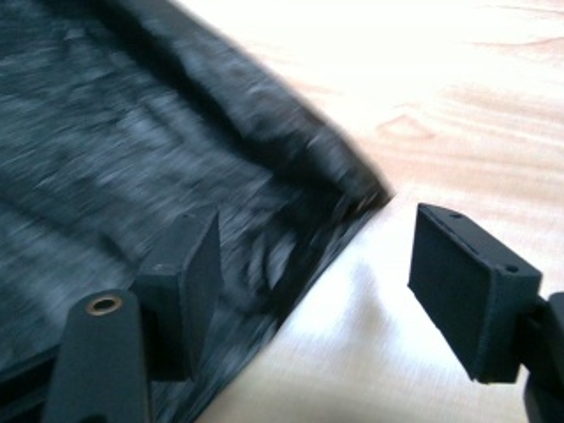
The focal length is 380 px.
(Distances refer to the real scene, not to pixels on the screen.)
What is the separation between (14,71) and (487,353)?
172mm

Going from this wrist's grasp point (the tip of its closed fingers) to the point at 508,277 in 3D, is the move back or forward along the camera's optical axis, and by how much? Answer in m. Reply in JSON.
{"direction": "back", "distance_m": 0.051}

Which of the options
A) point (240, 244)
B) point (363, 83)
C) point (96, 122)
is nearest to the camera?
point (240, 244)

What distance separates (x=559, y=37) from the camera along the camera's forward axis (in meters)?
0.160

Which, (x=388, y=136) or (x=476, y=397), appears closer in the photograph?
(x=476, y=397)

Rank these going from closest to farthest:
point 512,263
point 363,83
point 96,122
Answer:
point 512,263, point 96,122, point 363,83

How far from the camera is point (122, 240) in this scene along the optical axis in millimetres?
108

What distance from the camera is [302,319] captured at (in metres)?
0.118

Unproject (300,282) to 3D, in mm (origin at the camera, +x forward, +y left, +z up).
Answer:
(117, -6, -22)

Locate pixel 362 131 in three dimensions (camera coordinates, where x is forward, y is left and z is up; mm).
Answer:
(143, -30, 30)

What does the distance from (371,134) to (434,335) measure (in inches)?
2.85

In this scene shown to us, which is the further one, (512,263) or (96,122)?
(96,122)

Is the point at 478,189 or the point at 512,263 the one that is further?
the point at 478,189

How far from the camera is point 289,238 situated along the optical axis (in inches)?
4.38

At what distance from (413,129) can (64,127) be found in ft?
0.404

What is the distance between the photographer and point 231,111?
5.10 inches

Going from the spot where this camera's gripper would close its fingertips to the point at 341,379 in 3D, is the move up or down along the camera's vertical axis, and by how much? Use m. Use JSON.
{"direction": "down", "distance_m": 0.043}

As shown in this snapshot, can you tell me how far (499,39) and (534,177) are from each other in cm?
6.4

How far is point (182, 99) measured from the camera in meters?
0.138

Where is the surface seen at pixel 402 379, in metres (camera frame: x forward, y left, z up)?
(0.112, -0.036, -0.050)

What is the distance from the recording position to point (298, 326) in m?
0.118

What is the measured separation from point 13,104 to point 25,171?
32 millimetres

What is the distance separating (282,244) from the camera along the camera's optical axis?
110mm

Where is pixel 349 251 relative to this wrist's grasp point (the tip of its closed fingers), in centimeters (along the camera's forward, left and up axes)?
(1.3, -1.3, -0.7)

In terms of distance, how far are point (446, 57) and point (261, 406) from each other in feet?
0.484

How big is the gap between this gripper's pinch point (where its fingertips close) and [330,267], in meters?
0.018

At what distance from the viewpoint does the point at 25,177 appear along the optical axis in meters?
0.117
